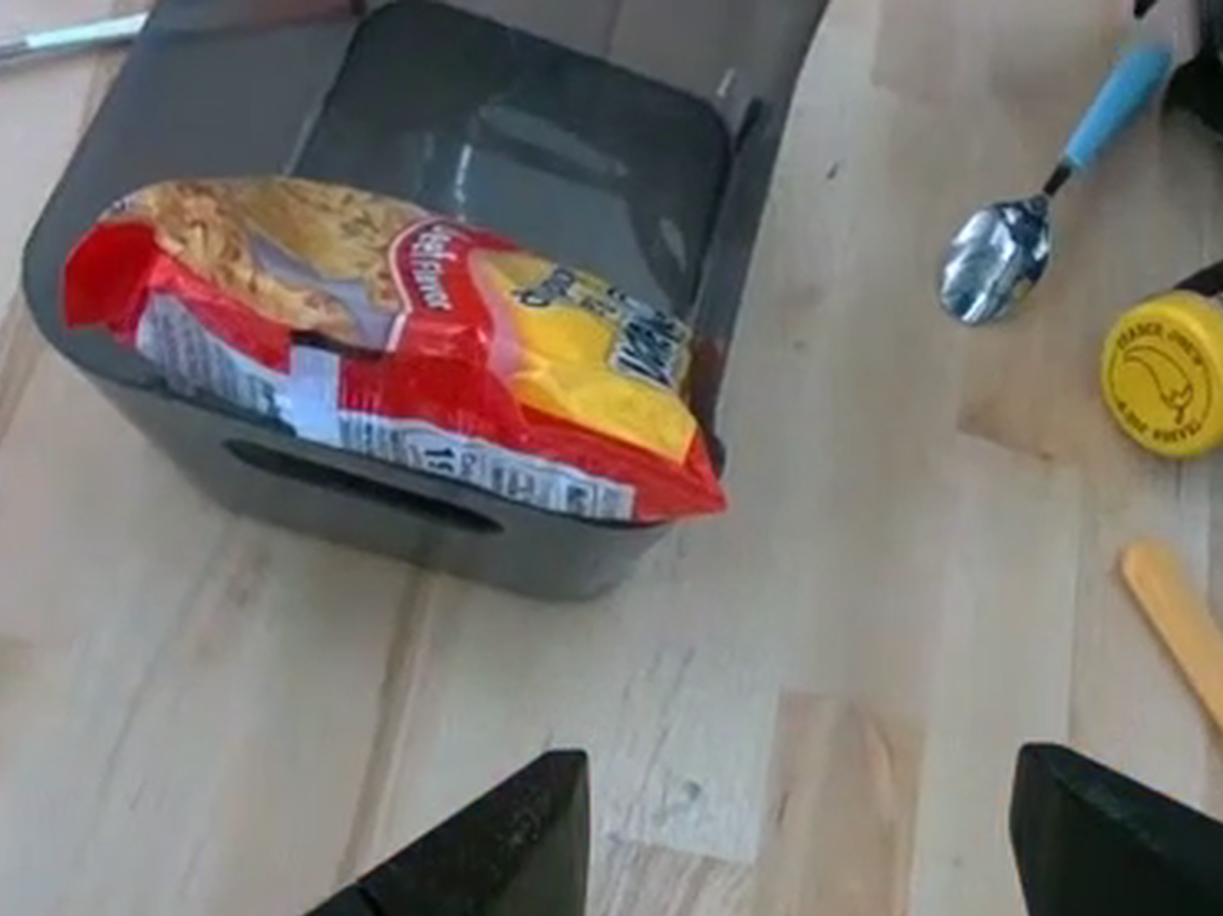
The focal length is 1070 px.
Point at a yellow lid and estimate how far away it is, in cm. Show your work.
Pixel: (1178, 360)
Endpoints: (1135, 310), (1221, 439)
Apparent span = sqrt((1221 - 1135)^2 + (439 - 310)^2) = 155 px
Physical span: about 4.6 cm
Distance from the camera = focal length * physical span / apparent span = 1070 * 4.6 / 155 = 31.8 cm
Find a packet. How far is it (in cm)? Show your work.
Pixel: (321, 308)
Endpoints: (82, 238), (698, 423)
Apparent span = sqrt((698 - 82)^2 + (423 - 238)^2) = 643 px
Physical span: about 10.4 cm
Distance from the camera = focal length * physical span / apparent span = 1070 * 10.4 / 643 = 17.3 cm
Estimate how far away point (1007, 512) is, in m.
0.328
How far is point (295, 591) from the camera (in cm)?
27.1
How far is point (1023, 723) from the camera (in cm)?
30.9
